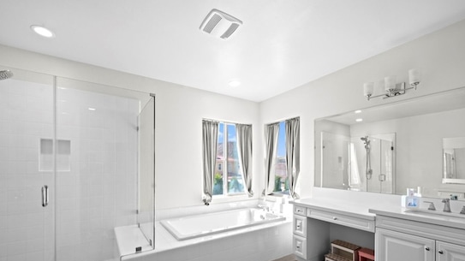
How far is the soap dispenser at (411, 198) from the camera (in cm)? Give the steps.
Endpoints: (412, 188), (412, 208)
Actual size ~ 20.2 cm
Apparent size = 208 - 188 = 20 px
Focal length ~ 210 px
Depth = focal length * actual size / apparent size = 210 * 20.2 / 20 = 212.1 cm
